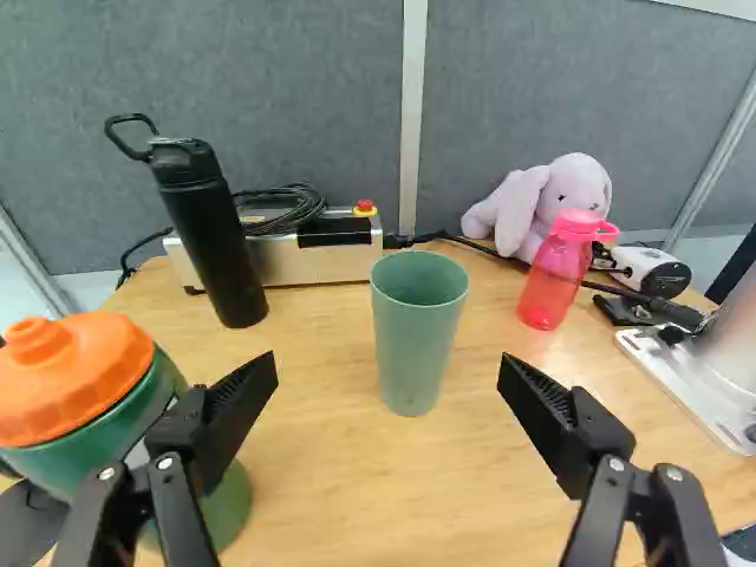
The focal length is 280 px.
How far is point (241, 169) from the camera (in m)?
0.591
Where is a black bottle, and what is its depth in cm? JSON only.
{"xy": [195, 194], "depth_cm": 32.3}
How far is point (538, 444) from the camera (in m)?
0.135
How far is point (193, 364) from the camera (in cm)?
37.9
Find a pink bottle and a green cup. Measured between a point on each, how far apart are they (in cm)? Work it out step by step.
Pink bottle: at (562, 256), depth: about 37.1 cm
Green cup: at (418, 288), depth: about 30.4 cm
Gap in the image plane: about 20.3 cm
Depth gap = 37.1 - 30.4 = 6.7 cm
Straight-line distance = sqrt(gap in the image plane^2 + depth gap^2) = sqrt(20.3^2 + 6.7^2) = 21.4 cm
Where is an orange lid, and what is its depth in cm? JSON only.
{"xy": [66, 369], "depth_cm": 11.7}
